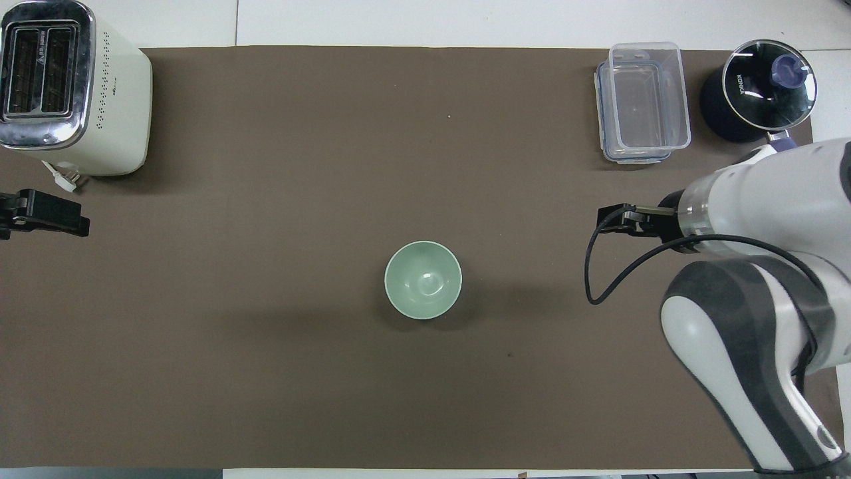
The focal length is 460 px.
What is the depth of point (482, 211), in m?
0.865
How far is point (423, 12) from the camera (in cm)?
91.5
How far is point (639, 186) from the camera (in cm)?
87.2
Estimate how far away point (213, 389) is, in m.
0.817
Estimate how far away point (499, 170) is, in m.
0.876
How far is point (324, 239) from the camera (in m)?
0.856
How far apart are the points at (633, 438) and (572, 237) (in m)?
0.375
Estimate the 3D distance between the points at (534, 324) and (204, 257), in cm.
62.7
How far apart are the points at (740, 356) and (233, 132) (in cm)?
86.5
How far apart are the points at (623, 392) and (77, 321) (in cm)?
101.0
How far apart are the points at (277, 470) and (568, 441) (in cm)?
52.3
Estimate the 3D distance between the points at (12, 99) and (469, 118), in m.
0.755
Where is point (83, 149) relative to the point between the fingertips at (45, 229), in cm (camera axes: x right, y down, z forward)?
-12.0, -13.3, 21.7
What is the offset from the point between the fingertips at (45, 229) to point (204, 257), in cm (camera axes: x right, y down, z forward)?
1.7, 4.4, 33.5
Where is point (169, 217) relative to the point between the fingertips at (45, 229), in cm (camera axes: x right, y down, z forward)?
-5.5, -3.1, 34.5
